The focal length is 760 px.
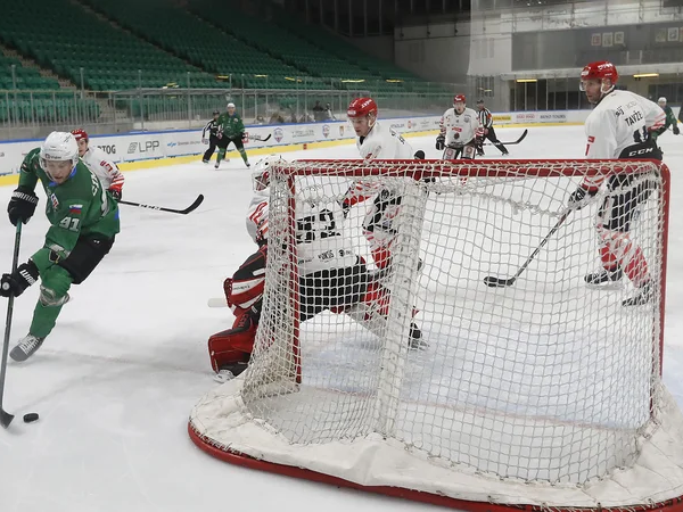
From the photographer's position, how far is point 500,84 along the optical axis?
2720cm

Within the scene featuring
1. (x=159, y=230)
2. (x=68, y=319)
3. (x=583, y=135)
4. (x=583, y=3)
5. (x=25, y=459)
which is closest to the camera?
(x=25, y=459)

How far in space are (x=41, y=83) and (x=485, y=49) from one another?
18123 millimetres

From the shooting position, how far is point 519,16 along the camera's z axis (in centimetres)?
2687

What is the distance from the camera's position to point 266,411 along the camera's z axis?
2.67 meters

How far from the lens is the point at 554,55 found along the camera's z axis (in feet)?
88.7

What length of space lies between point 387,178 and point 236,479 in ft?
3.41

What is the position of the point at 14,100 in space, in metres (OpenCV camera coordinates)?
(-4.72, -2.24, 10.91)

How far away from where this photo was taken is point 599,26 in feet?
87.2

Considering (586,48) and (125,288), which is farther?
(586,48)

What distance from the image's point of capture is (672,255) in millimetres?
5399

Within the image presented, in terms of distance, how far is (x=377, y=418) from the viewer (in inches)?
87.7

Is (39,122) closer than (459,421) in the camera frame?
No

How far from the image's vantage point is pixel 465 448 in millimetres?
2371

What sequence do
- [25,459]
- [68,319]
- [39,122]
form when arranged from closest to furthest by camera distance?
[25,459]
[68,319]
[39,122]

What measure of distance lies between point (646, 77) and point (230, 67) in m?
14.7

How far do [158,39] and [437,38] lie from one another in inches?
493

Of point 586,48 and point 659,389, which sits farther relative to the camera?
point 586,48

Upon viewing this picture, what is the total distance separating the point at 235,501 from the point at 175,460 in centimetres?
33

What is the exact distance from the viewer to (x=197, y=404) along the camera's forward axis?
2665 millimetres

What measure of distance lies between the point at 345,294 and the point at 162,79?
15011mm

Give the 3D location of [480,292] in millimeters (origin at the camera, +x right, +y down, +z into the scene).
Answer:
(642, 170, 3515)

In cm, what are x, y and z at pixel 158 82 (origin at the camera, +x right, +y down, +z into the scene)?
(-396, -377, 1646)
